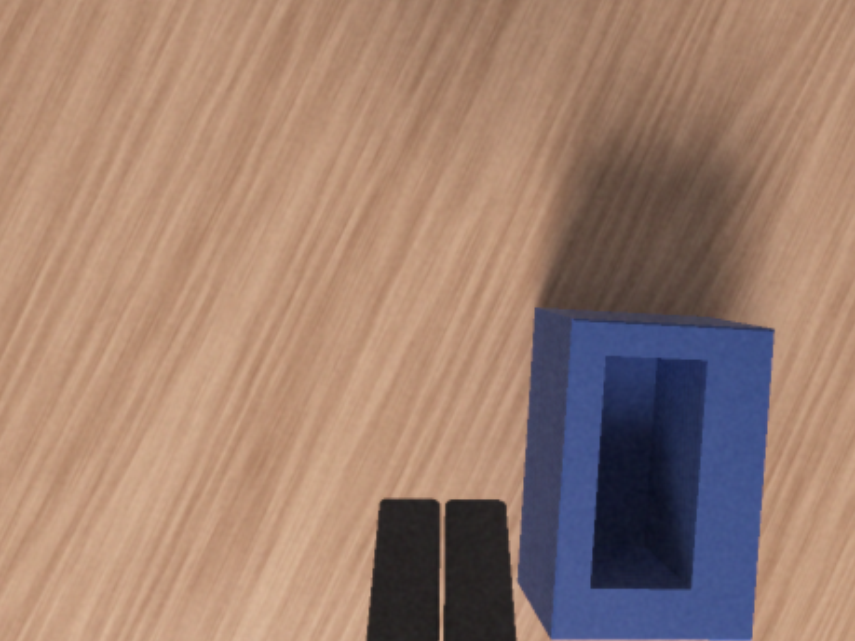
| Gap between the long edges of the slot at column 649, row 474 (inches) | 0.8 in |
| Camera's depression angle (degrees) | 82° |
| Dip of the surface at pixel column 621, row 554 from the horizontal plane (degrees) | 89° |
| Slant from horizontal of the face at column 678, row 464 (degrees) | 90° |
